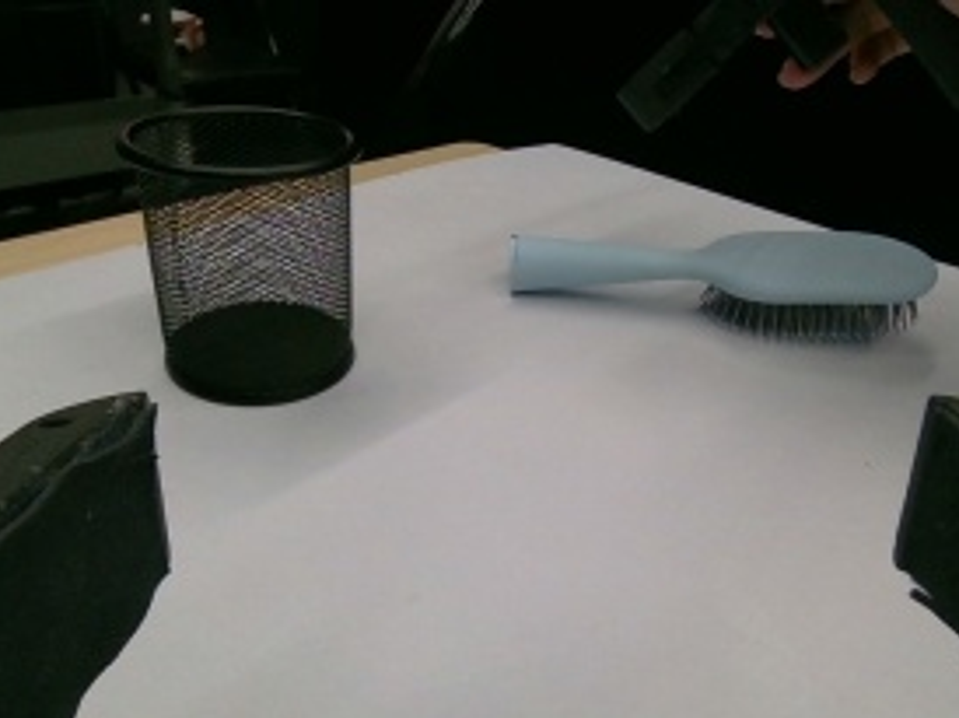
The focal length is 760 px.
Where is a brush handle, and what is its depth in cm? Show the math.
Position in the image: (558, 264)
Opposite edges: (512, 264), (691, 264)
Size in pixels = 691 - 512 = 179 px
Physical size ~ 9.4 cm
Distance = focal length * physical size / size in pixels = 760 * 9.4 / 179 = 39.9 cm
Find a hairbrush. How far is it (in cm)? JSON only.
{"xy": [806, 285], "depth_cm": 38.0}
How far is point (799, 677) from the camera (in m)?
0.225
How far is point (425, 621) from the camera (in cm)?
23.0
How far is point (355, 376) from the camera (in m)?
0.340
